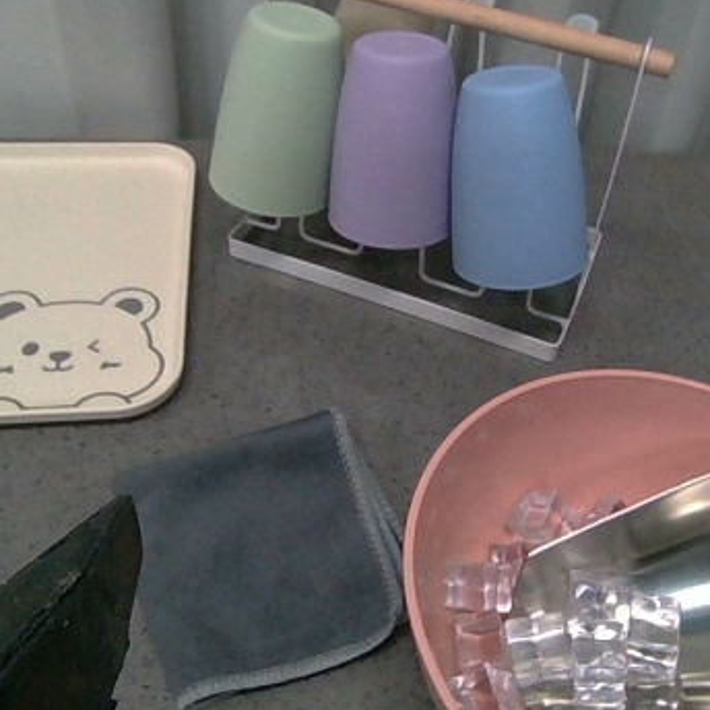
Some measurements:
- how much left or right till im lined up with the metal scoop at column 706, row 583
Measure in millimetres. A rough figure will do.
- 113 millimetres right
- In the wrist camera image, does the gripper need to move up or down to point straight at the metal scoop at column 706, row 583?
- down
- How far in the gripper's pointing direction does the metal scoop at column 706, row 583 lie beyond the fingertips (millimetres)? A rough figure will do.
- 153 millimetres
